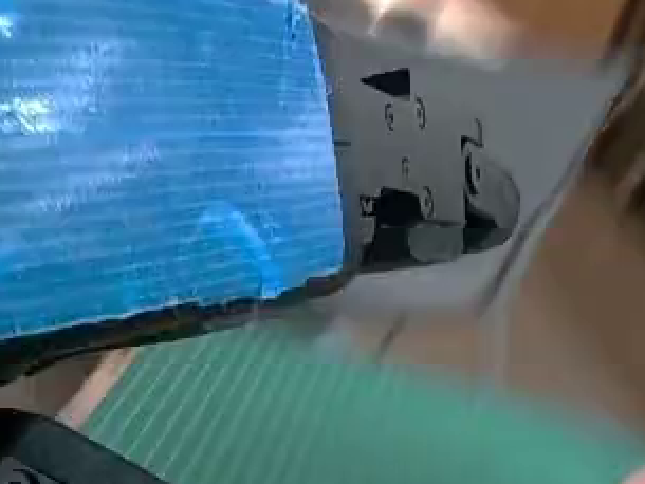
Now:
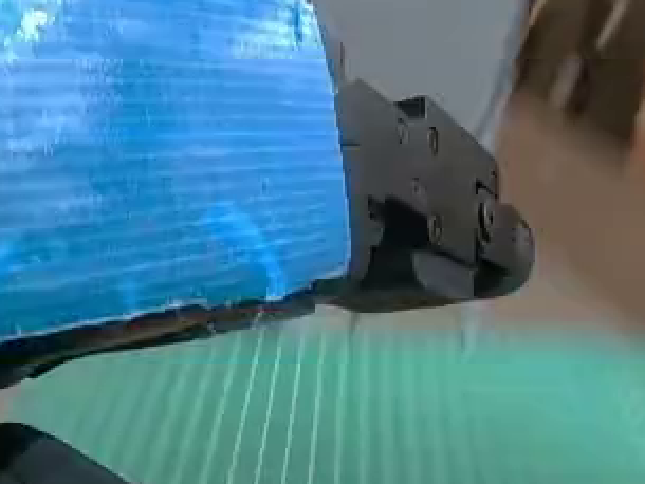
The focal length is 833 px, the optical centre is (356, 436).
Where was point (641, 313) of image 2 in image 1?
out of view
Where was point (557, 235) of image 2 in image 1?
[588, 318]
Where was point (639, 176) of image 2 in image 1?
out of view
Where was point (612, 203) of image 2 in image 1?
out of view
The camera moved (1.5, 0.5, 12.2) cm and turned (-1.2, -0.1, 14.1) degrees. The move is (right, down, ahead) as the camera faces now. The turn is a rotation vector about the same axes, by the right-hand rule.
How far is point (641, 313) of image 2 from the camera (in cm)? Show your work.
Same point in image 1: out of view, so can't triangulate
Estimated depth ≈ 186.1 cm
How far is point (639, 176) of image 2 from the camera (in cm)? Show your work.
Same point in image 1: out of view, so can't triangulate
Estimated depth ≈ 258.3 cm
